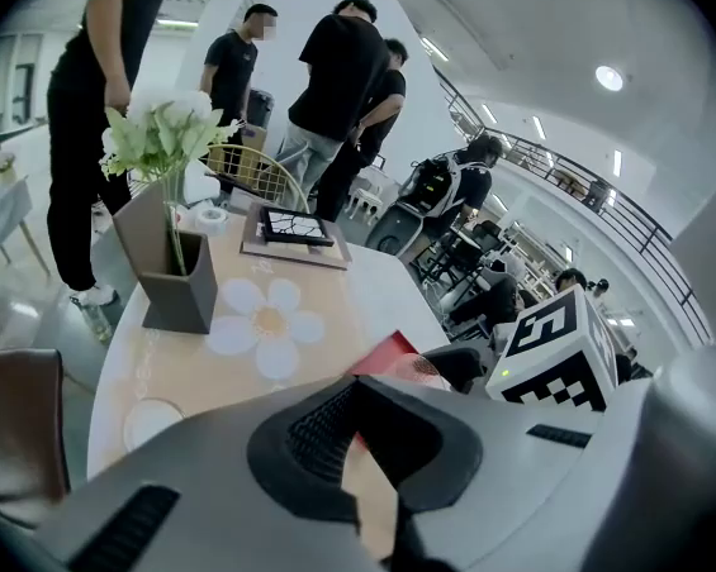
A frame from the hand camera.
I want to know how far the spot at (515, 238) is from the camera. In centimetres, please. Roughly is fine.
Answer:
approx. 369 centimetres
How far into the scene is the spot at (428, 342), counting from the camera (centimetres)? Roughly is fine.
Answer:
approx. 41 centimetres
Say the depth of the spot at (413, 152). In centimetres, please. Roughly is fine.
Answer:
approx. 300 centimetres
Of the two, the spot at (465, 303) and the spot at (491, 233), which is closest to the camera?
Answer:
the spot at (465, 303)
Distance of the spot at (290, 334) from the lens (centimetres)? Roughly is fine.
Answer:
approx. 27 centimetres
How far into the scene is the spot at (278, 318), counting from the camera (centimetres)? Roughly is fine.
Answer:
approx. 27 centimetres
